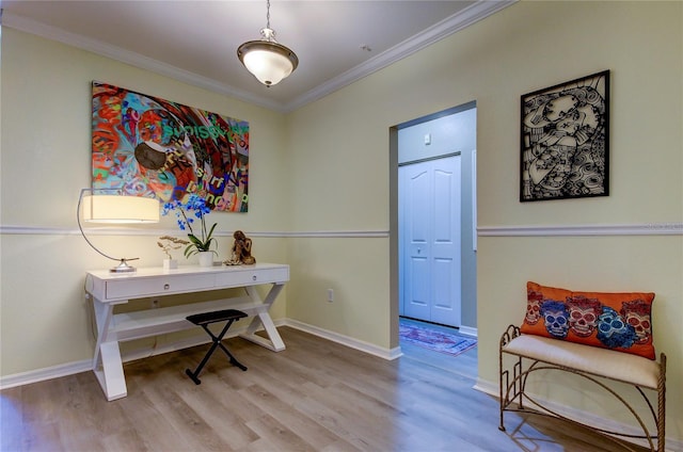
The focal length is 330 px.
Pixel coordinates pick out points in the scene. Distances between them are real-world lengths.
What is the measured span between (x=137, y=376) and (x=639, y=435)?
123 inches

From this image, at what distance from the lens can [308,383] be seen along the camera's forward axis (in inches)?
93.6

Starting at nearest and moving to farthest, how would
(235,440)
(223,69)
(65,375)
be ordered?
1. (235,440)
2. (65,375)
3. (223,69)

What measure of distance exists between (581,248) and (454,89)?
55.1 inches

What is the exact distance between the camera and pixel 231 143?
349cm

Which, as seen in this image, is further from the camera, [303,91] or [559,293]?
[303,91]

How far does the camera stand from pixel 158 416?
6.36ft

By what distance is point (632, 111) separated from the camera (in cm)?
174

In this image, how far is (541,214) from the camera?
6.70ft

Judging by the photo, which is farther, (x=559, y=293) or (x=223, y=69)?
(x=223, y=69)

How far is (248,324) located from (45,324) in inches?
65.8

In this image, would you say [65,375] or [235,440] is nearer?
[235,440]

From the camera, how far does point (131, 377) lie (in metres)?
2.45

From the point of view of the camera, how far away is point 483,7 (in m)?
2.25

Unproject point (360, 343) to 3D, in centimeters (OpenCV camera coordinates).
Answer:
(17, 110, 311)

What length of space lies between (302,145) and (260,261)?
141 cm

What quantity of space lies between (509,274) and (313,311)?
212 cm

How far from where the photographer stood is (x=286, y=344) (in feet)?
10.6

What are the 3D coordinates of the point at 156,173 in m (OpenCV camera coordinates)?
(-1.66, -0.47, 2.97)

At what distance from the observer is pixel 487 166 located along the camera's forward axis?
2.30 metres

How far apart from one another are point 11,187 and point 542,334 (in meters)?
3.61

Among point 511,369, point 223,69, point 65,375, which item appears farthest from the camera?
point 223,69

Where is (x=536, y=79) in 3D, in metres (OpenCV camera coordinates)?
(1.21, -0.91, 2.07)
